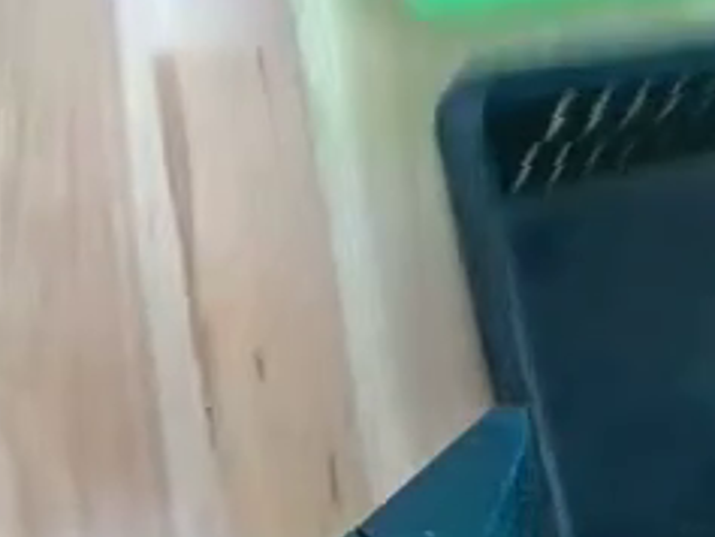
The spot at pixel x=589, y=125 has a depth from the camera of 16.1 cm.
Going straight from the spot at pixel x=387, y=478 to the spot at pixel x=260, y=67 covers 10.3 cm.
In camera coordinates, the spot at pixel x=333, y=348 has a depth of 24.0 cm.
